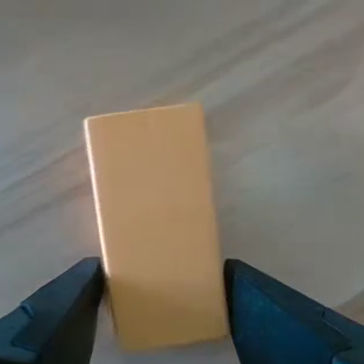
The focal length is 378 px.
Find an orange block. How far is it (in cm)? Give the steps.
Location: (155, 221)
Opposite edges: (142, 110), (173, 345)
Size in pixels = sqrt((173 - 142)^2 + (345 - 110)^2) = 237 px
True size: about 6.0 cm
Distance = focal length * true size / size in pixels = 378 * 6.0 / 237 = 9.6 cm
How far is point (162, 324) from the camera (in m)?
0.10
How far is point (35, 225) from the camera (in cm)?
10.6
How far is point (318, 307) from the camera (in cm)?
7.6
